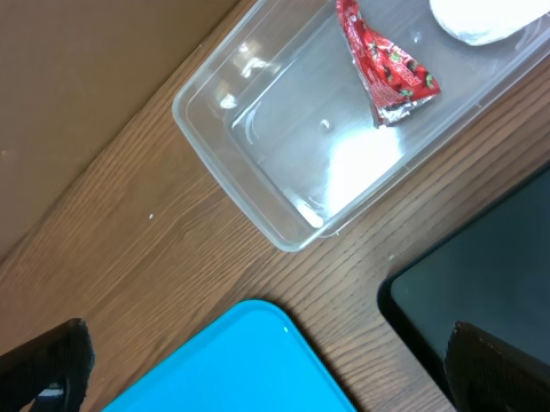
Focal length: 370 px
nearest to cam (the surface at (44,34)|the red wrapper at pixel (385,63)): the surface at (44,34)
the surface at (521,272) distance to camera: 14 inches
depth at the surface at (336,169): 16 inches
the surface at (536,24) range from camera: 13 inches
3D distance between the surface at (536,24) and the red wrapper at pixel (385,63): 5 inches
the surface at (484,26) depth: 13 inches
